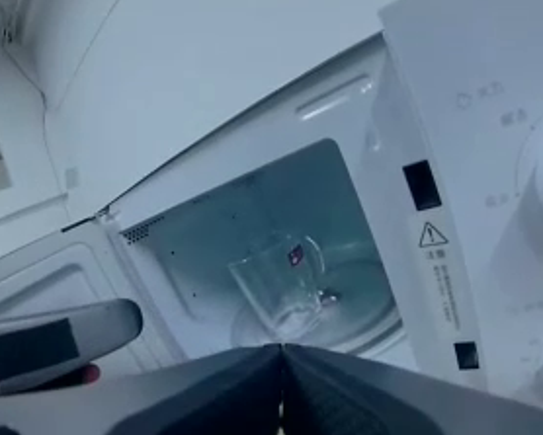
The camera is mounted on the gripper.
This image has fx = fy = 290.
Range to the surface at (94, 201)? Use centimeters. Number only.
210.1
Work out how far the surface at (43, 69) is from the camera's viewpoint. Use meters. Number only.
1.972
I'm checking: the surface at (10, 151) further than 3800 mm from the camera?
nope
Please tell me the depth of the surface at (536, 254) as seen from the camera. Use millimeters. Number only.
78
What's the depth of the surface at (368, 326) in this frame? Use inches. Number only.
10.8
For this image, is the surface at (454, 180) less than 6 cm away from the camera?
nope
